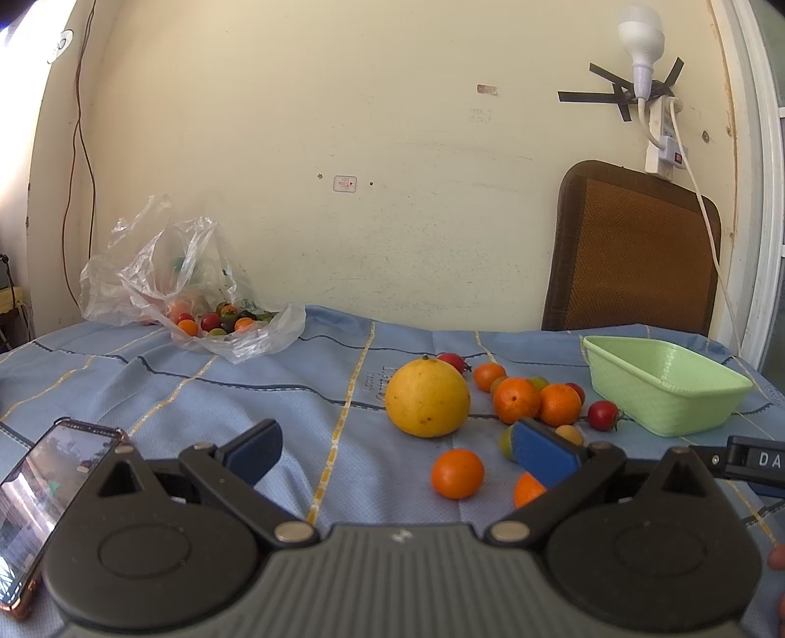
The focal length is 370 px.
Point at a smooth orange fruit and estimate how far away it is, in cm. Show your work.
Position in the image: (456, 472)
Edges: (431, 474), (484, 474)
Span in the image = 484 - 431 = 53 px
True span: about 3.1 cm
Distance from the camera = focal length * true span / span in the image = 370 * 3.1 / 53 = 21.6 cm
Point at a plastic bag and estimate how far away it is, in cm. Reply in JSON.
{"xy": [162, 266], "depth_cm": 35.2}
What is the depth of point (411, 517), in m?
0.186
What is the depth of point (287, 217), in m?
0.526
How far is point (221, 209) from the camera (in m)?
0.520
